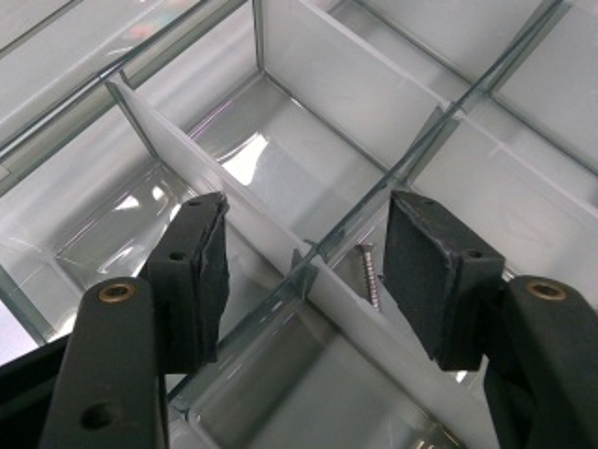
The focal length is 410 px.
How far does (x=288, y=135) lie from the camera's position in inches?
5.39

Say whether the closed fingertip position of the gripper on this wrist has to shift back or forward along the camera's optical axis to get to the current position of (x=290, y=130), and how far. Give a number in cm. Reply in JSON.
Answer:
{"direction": "forward", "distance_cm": 2.4}

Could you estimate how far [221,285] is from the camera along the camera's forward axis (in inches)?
3.50

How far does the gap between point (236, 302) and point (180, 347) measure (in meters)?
0.048

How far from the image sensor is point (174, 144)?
3.98 inches

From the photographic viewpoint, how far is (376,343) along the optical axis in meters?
0.098

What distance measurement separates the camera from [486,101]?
0.475 ft

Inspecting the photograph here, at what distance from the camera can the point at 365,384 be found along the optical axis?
11.3 centimetres

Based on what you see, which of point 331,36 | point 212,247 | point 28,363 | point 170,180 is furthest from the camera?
point 170,180

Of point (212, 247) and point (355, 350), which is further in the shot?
point (355, 350)

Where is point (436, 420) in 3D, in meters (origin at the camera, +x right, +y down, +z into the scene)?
(0.037, 0.053, 0.110)

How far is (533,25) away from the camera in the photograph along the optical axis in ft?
0.349

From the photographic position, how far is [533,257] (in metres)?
0.114

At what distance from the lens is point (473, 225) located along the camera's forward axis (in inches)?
4.81

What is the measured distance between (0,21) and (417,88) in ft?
0.515

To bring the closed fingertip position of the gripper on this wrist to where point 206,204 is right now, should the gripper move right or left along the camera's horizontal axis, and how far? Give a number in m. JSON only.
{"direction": "left", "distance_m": 0.025}

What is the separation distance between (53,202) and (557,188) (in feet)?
0.447

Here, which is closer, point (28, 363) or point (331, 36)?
point (28, 363)

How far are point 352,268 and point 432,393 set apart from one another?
40 millimetres

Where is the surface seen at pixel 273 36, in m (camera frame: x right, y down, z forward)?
(-0.008, -0.056, 0.120)

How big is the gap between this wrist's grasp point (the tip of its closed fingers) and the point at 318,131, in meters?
0.046

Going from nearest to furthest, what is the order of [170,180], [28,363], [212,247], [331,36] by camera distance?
[28,363] < [212,247] < [331,36] < [170,180]

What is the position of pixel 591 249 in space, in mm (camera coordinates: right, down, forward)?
(68, 6, 97)

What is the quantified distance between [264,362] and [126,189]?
0.227 feet

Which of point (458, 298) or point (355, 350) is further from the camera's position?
point (355, 350)

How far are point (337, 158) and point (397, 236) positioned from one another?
51 millimetres

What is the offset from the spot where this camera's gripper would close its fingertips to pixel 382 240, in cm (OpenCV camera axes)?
(2.1, -0.3, 1.1)
